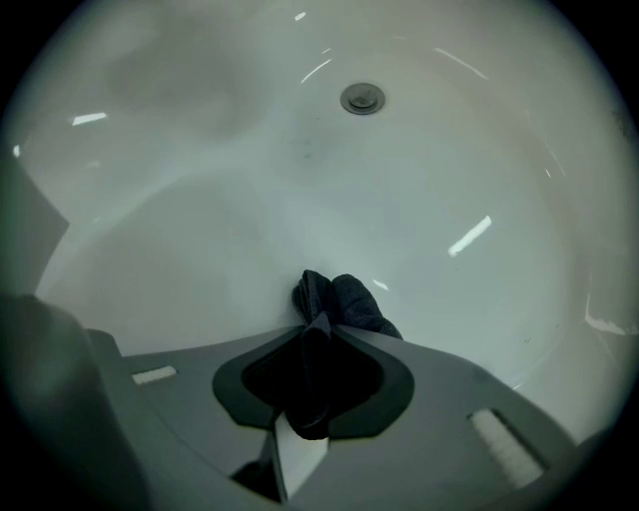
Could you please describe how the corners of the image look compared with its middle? The corners are dark, while the middle is much brighter.
What's the camera depth reading for pixel (332, 127)? Use a full sentence. The estimated depth of pixel (332, 127) from the camera is 7.5 inches.
what is the distance from camera to pixel (350, 247) minus the distance to the spot at (344, 300)
Use a full sentence. From the viewpoint, pixel (350, 247) is farther than the spot at (344, 300) by approximately 2.8 inches.
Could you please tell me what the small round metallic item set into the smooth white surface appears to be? It appears to be a drain with a metal stopper, as in a sink or tub.
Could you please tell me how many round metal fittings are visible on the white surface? There is one round metal fitting visible.
Can you tell how far pixel (339, 252) is from the camera? Use a full sentence. In camera coordinates, pixel (339, 252) has a depth of 7.3 inches.
What's the camera-distance offset of pixel (363, 218) beyond pixel (335, 320)? Use a full sentence. Pixel (363, 218) is farther from the camera than pixel (335, 320) by 3.4 inches.
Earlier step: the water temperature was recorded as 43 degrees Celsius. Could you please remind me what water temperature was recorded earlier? The water temperature recorded earlier was 43 degrees Celsius.
